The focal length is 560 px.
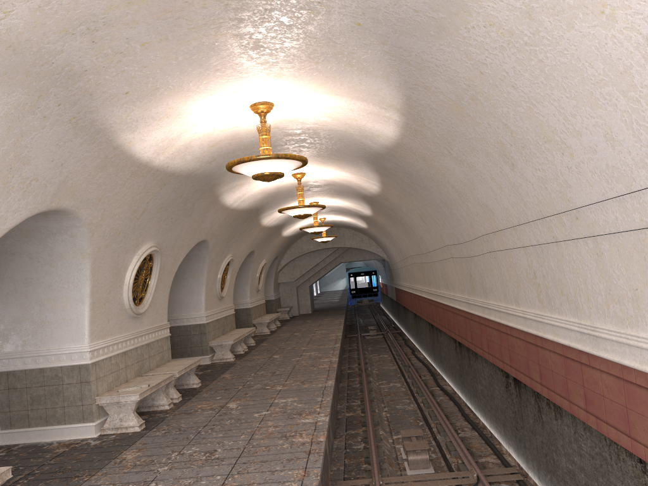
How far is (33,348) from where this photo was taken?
7588 millimetres

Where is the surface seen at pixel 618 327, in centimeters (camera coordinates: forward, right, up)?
(423, 222, -64)

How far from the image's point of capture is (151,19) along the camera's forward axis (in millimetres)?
4369

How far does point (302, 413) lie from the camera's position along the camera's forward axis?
25.1 feet

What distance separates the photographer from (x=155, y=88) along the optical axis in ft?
18.3

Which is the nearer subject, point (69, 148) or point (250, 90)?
point (69, 148)

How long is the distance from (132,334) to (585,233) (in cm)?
707

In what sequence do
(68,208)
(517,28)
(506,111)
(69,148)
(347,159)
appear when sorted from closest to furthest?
(517,28) < (506,111) < (69,148) < (68,208) < (347,159)

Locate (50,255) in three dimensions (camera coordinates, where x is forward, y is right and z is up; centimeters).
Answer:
(724, -353, -16)

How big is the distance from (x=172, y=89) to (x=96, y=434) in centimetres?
474

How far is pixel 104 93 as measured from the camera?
5.17 meters

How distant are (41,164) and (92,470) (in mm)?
3274

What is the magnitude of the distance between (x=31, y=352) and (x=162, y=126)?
3.65 meters

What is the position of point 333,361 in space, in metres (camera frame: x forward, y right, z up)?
(11.95, 0.21, -2.53)

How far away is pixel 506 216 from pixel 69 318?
5762 millimetres

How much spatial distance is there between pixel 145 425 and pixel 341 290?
55056 millimetres

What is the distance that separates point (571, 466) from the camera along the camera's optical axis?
19.1ft

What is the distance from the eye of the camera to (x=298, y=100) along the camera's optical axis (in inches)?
267

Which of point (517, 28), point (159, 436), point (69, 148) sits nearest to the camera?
point (517, 28)

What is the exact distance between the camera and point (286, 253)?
85.7ft

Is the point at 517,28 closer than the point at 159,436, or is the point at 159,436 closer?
the point at 517,28

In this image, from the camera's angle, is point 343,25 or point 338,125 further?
point 338,125

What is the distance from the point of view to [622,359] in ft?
13.8
